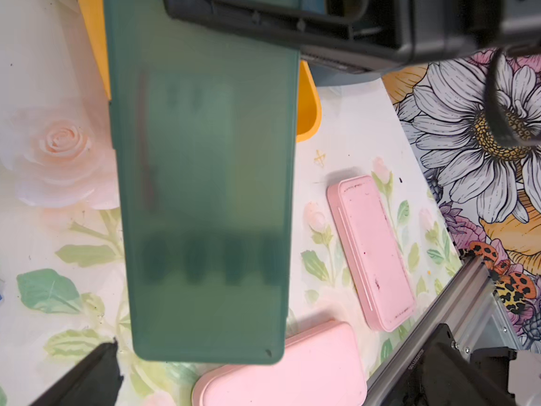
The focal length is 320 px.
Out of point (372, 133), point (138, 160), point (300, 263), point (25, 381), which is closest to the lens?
point (138, 160)

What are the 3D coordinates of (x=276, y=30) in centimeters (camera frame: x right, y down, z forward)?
(0.2, -5.4, 10.2)

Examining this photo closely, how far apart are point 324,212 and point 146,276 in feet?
1.147

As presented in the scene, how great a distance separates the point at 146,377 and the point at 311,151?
332mm

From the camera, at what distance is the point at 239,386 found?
1.023ft

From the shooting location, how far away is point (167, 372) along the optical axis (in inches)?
12.20

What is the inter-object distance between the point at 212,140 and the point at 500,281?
2.482ft

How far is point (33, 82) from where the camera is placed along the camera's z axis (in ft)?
0.985

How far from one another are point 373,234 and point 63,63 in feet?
1.389

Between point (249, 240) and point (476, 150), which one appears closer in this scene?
point (249, 240)

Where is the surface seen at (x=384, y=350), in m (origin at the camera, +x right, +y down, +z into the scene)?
(0.163, 0.195, 0.464)

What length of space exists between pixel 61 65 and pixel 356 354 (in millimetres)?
441

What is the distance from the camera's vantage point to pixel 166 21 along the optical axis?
0.113 metres

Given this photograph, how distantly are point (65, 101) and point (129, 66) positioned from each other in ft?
0.831

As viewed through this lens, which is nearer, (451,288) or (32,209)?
(32,209)

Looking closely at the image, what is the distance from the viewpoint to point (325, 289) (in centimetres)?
43.1

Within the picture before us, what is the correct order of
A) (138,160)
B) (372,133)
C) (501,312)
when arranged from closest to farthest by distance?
(138,160) → (372,133) → (501,312)

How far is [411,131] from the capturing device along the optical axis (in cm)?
69.4

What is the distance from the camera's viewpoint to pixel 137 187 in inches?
5.02

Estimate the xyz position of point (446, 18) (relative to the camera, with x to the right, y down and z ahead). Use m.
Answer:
(0.050, -0.049, 0.086)

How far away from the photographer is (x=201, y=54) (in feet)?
0.384

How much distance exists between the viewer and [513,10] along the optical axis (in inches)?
2.94

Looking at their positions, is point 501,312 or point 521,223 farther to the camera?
point 501,312
